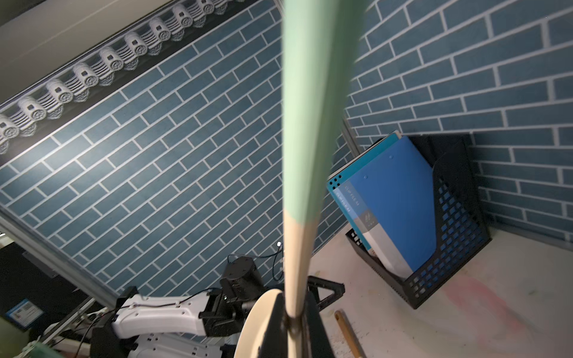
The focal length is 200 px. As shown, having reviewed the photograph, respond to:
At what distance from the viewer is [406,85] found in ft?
1.696

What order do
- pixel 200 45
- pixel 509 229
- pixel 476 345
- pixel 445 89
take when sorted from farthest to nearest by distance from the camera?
pixel 200 45, pixel 509 229, pixel 445 89, pixel 476 345

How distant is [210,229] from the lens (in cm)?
74.2

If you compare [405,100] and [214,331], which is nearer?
[214,331]

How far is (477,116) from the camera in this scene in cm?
42.8

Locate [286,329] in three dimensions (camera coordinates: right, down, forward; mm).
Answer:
(-1, 50, 75)

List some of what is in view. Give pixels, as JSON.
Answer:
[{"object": "handle", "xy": [310, 124]}]

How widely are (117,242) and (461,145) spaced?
3.211ft

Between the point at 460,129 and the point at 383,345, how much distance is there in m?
0.505

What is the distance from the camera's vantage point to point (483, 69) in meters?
0.373

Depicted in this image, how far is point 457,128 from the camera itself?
47.9cm

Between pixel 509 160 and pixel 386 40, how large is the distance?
1.212 ft

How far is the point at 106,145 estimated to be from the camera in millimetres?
595

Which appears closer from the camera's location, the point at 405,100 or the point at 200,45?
the point at 405,100

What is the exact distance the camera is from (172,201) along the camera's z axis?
0.683m

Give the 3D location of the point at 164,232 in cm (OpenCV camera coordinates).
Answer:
(-42.9, 15.0, 69.3)

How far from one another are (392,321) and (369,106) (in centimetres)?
58.6

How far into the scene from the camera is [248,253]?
31.93 inches
